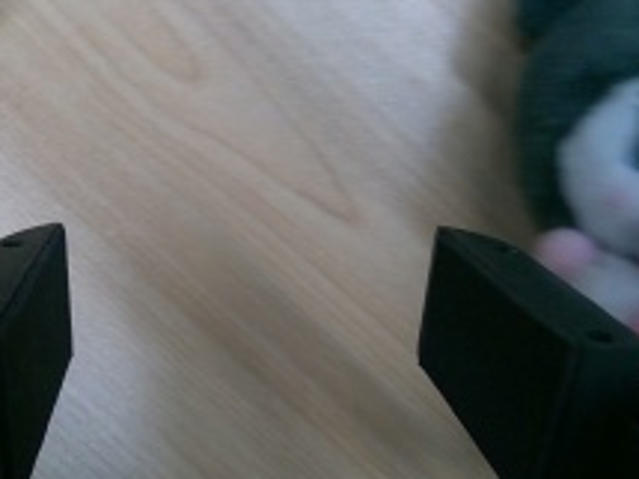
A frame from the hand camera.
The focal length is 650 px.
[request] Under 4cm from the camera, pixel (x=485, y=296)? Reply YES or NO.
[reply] NO
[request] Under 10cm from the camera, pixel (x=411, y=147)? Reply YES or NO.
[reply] NO
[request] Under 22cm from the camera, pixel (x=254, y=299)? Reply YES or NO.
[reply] YES
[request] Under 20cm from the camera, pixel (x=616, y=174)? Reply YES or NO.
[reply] YES
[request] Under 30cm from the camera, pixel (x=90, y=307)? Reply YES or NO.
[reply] YES
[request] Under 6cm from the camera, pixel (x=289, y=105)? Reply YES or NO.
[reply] NO
